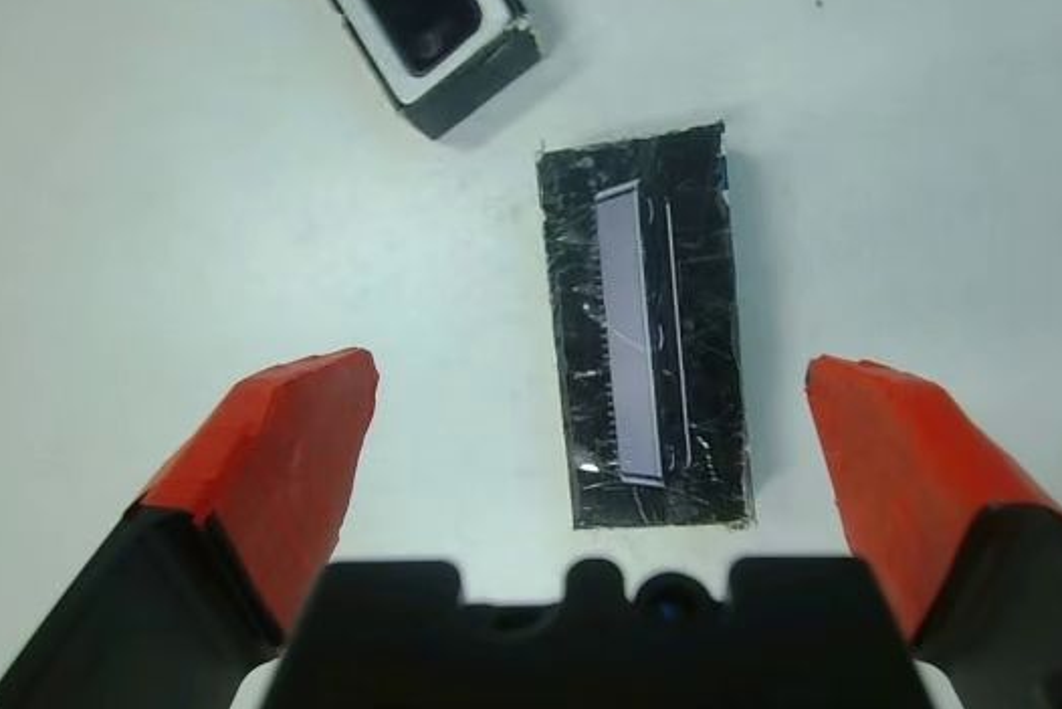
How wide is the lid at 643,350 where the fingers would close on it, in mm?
53 mm
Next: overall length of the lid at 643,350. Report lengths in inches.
4.3 in
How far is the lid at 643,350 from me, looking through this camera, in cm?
17.2 cm
